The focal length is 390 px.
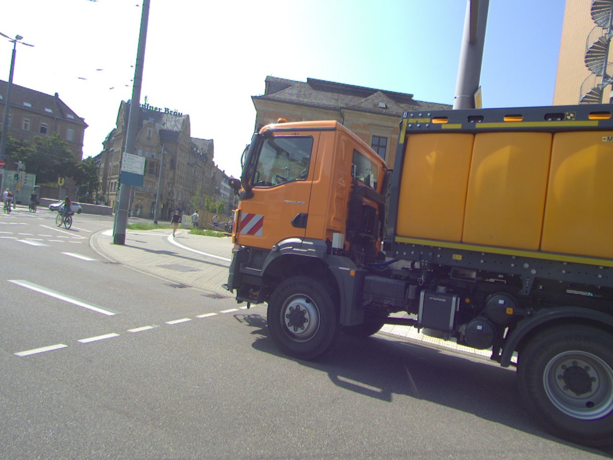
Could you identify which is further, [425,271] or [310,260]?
[425,271]

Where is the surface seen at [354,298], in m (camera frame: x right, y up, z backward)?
(0.57, -0.77, -4.57)

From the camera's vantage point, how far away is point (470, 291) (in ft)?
14.4

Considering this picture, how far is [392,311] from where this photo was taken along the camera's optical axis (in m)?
4.51

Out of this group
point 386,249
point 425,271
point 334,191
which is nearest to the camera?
point 334,191

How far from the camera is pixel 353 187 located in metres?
5.26

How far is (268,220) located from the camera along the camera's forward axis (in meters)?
5.37

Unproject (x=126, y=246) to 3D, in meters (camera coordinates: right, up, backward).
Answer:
(-7.36, -0.68, -16.61)

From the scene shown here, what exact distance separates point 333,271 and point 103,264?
8.49 meters

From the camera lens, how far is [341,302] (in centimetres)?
462

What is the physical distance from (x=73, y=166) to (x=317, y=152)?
76.3 meters

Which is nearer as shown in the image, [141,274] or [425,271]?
[425,271]

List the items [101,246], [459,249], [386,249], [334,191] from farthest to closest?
[101,246] → [386,249] → [334,191] → [459,249]

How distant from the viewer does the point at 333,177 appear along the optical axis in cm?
497

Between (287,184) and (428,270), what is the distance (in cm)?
253

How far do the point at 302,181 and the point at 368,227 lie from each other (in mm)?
1084

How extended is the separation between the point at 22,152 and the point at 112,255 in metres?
64.9

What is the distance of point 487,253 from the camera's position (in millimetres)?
3973

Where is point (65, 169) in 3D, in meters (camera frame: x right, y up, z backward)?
(-40.84, 9.88, -69.47)

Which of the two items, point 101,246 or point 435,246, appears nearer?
point 435,246

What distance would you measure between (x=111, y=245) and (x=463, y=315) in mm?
15773

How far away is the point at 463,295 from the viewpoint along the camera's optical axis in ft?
14.1

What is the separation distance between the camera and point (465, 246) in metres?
4.07
